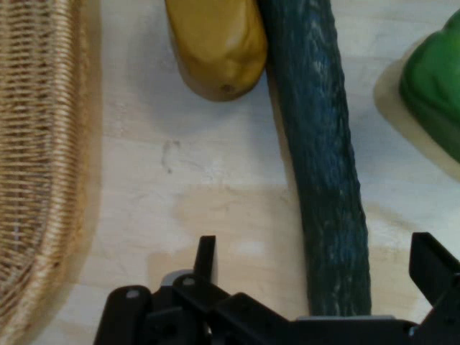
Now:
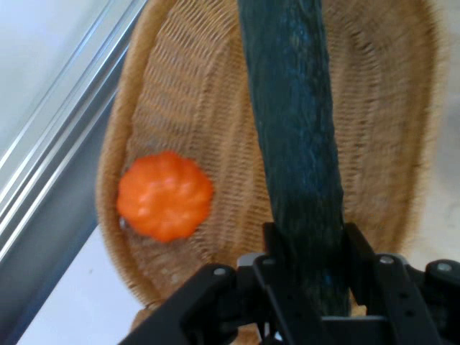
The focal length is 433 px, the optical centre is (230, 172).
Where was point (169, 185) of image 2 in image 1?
out of view
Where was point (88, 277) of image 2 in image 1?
out of view
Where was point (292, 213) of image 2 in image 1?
moved
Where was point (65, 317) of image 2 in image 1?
out of view
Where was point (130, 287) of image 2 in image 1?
out of view
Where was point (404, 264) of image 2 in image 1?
on the gripper
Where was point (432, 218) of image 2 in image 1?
[148, 168]
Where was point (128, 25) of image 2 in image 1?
out of view
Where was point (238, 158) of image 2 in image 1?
out of view
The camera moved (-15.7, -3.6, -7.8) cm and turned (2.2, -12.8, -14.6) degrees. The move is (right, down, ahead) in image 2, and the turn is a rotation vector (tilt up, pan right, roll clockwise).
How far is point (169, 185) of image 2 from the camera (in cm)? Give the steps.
Same point in image 1: out of view, so can't triangulate
Depth: about 36.7 cm
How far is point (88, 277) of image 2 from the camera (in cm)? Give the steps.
Same point in image 1: out of view, so can't triangulate
Depth: about 45.4 cm
